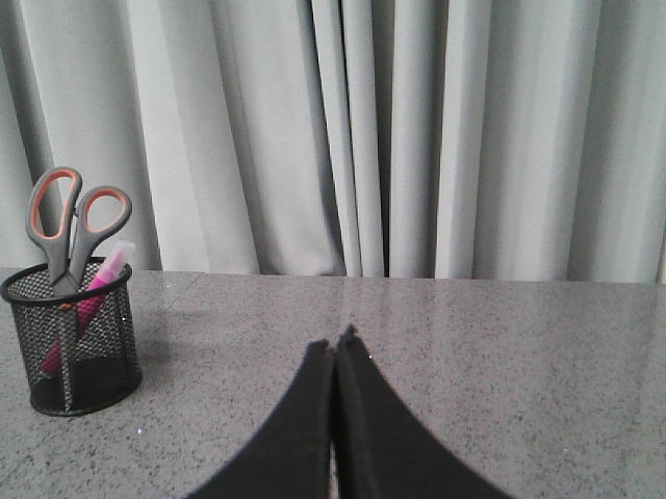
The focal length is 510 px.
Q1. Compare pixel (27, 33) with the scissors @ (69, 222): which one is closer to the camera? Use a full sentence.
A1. Between pixel (27, 33) and the scissors @ (69, 222), the one more in the foreground is the scissors @ (69, 222).

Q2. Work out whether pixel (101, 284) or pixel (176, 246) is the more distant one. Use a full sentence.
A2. Comparing pixel (101, 284) with pixel (176, 246), the object at greater depth is pixel (176, 246).

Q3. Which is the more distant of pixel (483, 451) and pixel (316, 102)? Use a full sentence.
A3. From the camera's viewpoint, the farther of pixel (483, 451) and pixel (316, 102) is pixel (316, 102).

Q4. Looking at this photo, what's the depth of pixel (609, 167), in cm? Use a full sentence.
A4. In this image, the depth of pixel (609, 167) is roughly 60.7 centimeters.

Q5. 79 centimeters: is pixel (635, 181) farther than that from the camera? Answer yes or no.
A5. No

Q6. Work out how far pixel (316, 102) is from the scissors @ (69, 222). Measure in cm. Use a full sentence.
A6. Measured in 3D, the distance from pixel (316, 102) to the scissors @ (69, 222) is 30.9 centimeters.

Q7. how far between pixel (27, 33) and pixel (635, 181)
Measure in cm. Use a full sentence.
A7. Taking depth into account, pixel (27, 33) and pixel (635, 181) are 71.7 centimeters apart.

